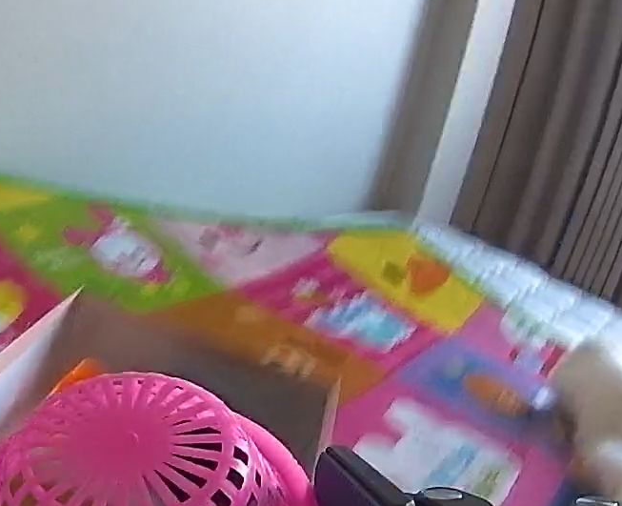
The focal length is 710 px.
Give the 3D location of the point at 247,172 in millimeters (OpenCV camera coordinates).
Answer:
(-96, -124, 1082)

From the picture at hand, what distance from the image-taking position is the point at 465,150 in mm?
1582

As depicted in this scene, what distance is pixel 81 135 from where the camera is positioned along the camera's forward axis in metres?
0.795

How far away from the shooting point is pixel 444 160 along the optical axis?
1.494 m

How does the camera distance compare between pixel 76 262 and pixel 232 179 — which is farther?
pixel 232 179

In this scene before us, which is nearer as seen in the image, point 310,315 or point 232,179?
point 310,315

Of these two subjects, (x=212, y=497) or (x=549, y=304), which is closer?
(x=212, y=497)

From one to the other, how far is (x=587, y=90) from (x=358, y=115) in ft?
3.029

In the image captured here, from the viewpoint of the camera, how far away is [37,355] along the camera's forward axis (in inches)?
16.33

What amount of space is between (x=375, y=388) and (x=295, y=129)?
611mm

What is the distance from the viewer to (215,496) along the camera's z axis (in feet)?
0.365

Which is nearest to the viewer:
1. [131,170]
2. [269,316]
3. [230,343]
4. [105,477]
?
[105,477]

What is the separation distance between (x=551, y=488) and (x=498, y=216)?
60.56 inches

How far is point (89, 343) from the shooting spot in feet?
1.561

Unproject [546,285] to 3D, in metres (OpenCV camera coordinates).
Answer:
(0.436, 0.054, 1.259)

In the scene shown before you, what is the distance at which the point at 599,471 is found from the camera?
1.832ft

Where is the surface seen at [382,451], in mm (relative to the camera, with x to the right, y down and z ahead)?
(59, 151, 535)

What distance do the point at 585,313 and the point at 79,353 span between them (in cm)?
92.8

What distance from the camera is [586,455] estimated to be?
60.1cm

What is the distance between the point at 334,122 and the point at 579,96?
99.6 cm

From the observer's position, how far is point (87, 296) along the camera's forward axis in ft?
1.566

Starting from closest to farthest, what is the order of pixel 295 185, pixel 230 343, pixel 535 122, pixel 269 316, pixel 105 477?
pixel 105 477 → pixel 230 343 → pixel 269 316 → pixel 295 185 → pixel 535 122

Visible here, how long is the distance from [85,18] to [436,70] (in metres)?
0.854
